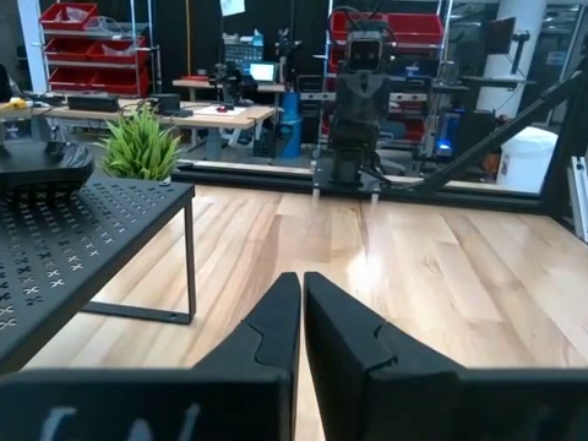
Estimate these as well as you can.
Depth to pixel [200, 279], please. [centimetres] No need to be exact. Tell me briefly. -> Pixel [200, 279] has a depth from the camera of 45 centimetres.
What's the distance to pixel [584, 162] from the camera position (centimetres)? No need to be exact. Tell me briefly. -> The camera sees pixel [584, 162] at a depth of 69 centimetres.
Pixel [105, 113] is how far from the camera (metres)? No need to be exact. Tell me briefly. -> From the lens, pixel [105, 113] is about 2.01 metres away.
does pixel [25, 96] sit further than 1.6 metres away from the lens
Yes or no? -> Yes
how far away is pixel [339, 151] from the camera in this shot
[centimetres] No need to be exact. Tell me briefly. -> The estimated depth of pixel [339, 151] from the camera is 73 centimetres.
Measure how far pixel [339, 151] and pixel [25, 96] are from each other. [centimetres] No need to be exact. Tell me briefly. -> Pixel [339, 151] and pixel [25, 96] are 235 centimetres apart.
